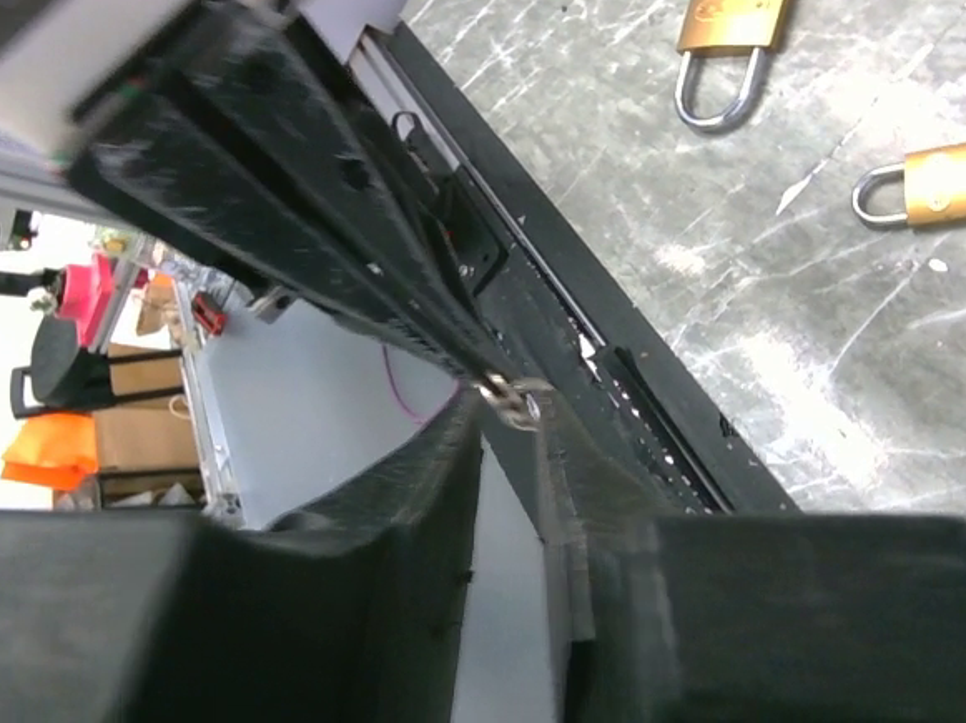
Q1. If you stuck a marker halfway between the smaller brass padlock at 943,175 and the large brass padlock at 737,9, which side of the marker would the smaller brass padlock at 943,175 be on, right or left?
A1. Right.

Q2. Turning the picture a quarter turn counterclockwise, is the large brass padlock at 737,9 then below or above the smaller brass padlock at 943,175?
A2. Below.

